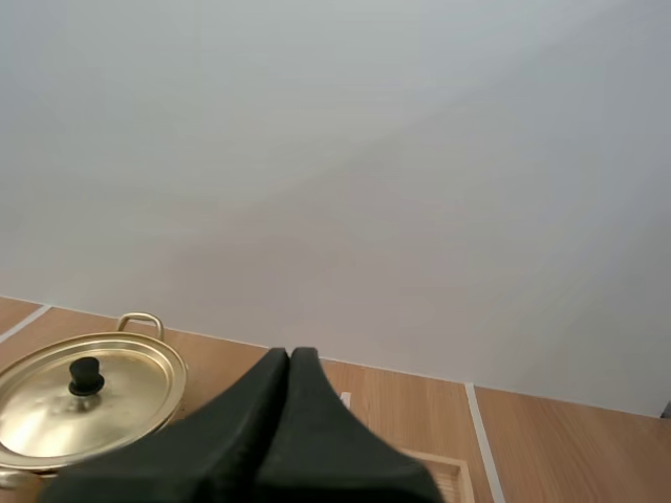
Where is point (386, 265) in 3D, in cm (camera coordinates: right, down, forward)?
(6.0, 1.2, 50.3)

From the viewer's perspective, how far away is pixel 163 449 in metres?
0.057

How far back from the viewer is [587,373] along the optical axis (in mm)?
528

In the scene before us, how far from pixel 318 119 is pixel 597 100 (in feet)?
0.937

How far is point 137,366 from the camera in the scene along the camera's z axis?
41.1cm

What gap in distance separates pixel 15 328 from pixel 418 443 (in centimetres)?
54.2

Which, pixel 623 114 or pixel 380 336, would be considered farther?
pixel 380 336

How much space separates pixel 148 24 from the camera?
0.426 meters

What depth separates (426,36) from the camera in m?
0.401

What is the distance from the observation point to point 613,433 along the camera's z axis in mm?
503

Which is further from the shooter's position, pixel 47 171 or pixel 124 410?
pixel 47 171

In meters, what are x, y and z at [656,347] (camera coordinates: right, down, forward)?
(0.398, 0.115, 0.502)

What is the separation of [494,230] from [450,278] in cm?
7.8

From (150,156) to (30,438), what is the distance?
12.31 inches

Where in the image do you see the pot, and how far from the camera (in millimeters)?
[87, 401], 352 millimeters

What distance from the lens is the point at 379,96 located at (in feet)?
1.407

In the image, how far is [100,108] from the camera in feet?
1.538
